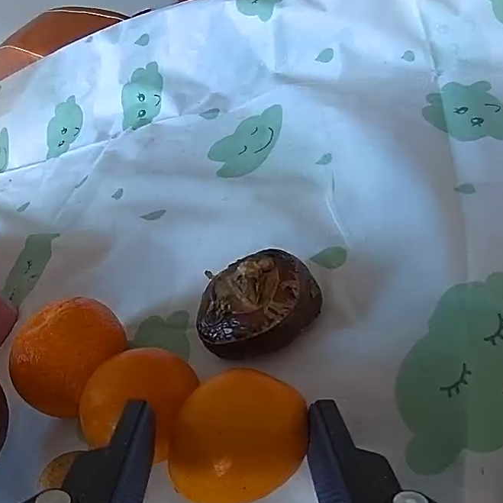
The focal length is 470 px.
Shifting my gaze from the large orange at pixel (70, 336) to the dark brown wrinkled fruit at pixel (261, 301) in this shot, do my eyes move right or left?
right
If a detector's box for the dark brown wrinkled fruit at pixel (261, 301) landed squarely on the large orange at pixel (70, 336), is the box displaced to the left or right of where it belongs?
left
